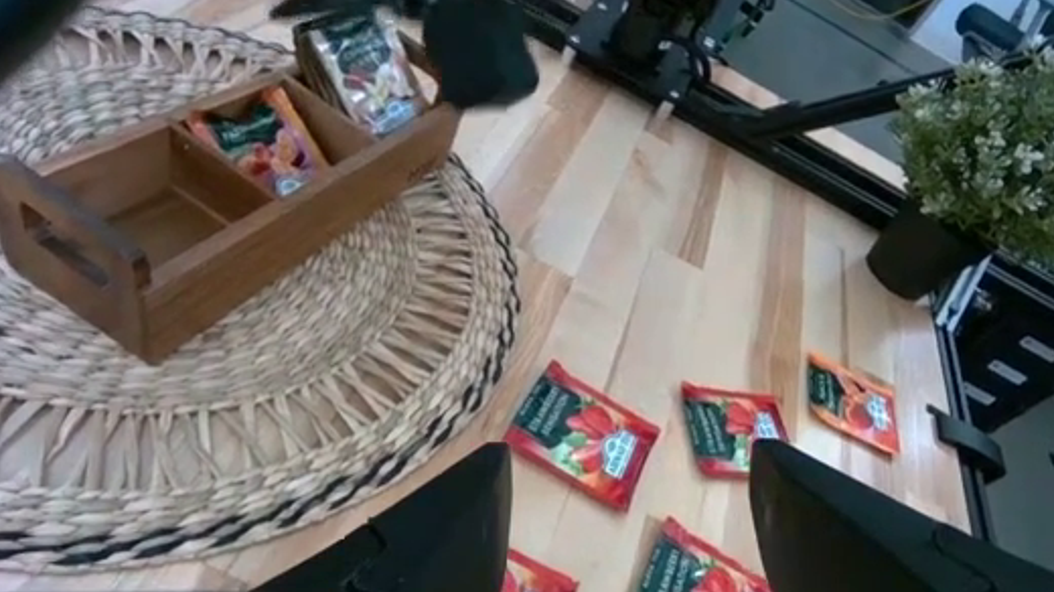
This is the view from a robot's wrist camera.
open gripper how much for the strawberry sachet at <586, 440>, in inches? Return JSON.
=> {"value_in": 2.9}
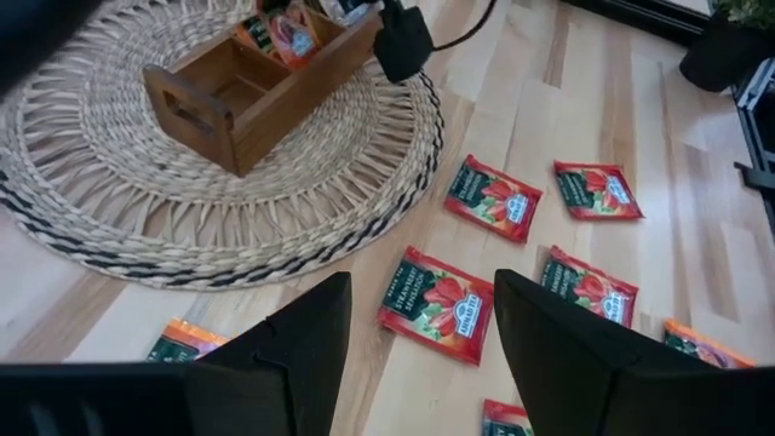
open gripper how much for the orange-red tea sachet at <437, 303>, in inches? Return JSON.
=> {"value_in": 3.0}
